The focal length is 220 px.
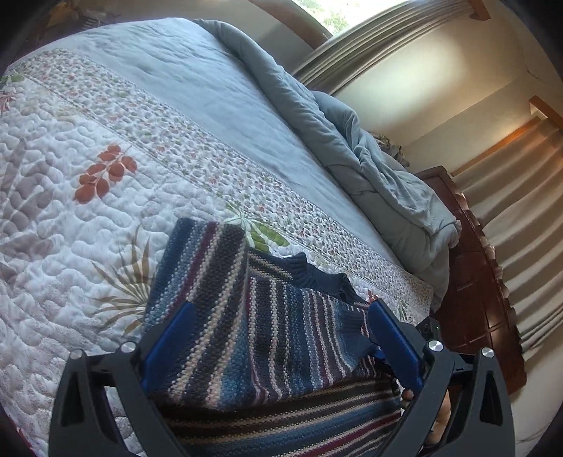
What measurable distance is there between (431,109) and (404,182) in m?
1.415

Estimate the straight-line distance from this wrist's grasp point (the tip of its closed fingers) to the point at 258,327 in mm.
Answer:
113

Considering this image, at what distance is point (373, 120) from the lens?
62.65 inches

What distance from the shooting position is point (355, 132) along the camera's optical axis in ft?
2.802

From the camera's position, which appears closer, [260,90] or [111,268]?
[111,268]

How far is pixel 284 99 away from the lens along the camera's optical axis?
713mm

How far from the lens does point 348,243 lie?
0.579 m

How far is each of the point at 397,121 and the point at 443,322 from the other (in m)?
1.713

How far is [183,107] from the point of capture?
0.354 meters

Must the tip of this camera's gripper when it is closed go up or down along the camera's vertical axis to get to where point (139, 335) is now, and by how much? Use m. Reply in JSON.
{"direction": "down", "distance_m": 0.049}

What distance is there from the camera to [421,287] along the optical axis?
2.841ft

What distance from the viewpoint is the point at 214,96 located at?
47.3cm

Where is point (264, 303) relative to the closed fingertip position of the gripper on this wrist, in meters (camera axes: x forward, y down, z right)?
(0.116, 0.041, -0.020)

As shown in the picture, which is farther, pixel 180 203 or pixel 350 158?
pixel 350 158

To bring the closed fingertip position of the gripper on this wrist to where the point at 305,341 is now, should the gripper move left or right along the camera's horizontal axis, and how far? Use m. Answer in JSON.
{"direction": "right", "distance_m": 0.030}

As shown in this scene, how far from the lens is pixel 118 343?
0.123m

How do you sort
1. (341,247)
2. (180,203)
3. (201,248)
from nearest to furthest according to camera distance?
(201,248) → (180,203) → (341,247)

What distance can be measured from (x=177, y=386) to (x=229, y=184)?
0.310 m

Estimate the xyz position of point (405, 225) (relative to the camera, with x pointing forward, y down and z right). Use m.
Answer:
(0.790, -0.055, 0.512)

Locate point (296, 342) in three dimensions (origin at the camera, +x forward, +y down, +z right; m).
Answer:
(0.241, 0.125, 0.018)

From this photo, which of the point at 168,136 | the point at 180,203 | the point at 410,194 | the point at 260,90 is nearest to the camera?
the point at 180,203

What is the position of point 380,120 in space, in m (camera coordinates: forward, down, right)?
(1.587, -1.065, 0.889)

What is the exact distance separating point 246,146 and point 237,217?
0.232m

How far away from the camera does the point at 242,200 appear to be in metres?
0.354

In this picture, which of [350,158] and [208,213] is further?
[350,158]

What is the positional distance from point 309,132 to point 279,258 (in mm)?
603

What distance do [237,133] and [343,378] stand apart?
0.546 meters
